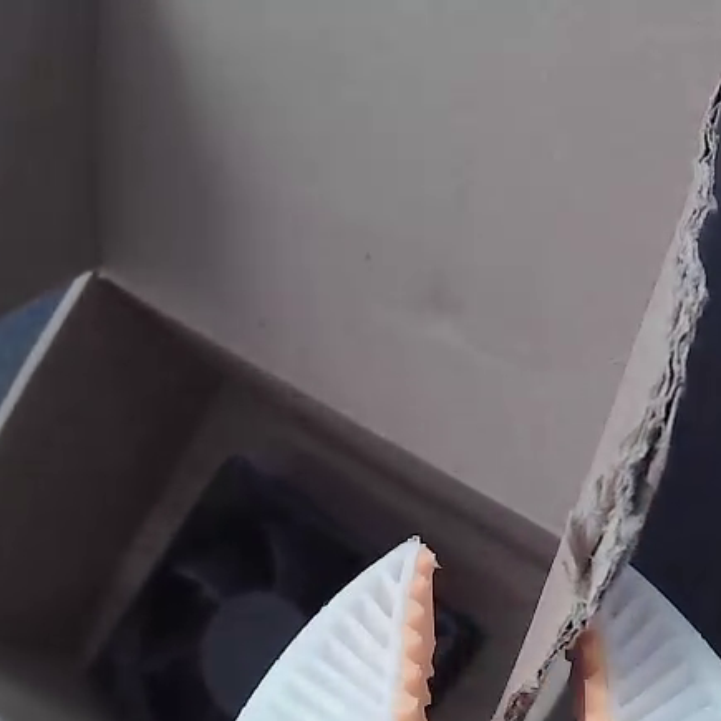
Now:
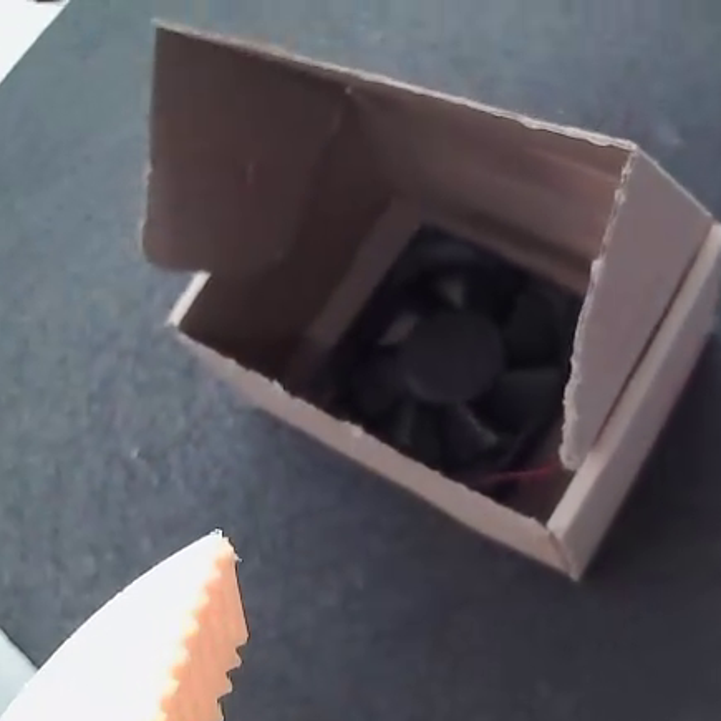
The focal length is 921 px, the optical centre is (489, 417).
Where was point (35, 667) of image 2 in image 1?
out of view
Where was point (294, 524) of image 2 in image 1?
out of view
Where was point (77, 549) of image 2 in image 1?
out of view
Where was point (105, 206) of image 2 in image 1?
out of view
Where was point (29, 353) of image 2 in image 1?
out of view
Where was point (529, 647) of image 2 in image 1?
out of view
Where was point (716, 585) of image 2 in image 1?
out of view
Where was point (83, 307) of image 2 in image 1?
out of view
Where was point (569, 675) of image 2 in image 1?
out of view
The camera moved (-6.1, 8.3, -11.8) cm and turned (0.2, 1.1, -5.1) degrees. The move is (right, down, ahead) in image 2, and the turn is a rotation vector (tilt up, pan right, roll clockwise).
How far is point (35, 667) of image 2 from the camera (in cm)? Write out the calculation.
In image 1: out of view, so can't triangulate
Depth ≈ 39.0 cm
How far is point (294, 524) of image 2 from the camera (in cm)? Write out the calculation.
In image 1: out of view, so can't triangulate
Depth ≈ 39.3 cm
